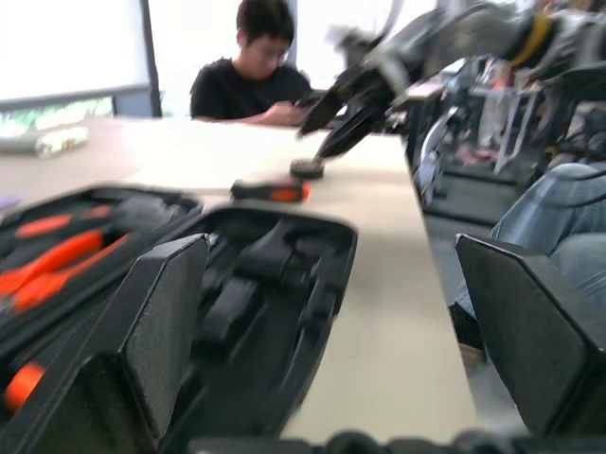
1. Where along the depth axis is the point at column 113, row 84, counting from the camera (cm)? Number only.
109.8
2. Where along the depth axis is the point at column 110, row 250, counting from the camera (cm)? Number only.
26.2
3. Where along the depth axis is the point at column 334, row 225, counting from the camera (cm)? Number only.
31.5
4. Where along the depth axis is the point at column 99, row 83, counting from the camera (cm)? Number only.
104.7
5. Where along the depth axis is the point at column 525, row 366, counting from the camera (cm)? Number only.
7.3
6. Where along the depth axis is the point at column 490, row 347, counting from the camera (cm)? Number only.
8.6
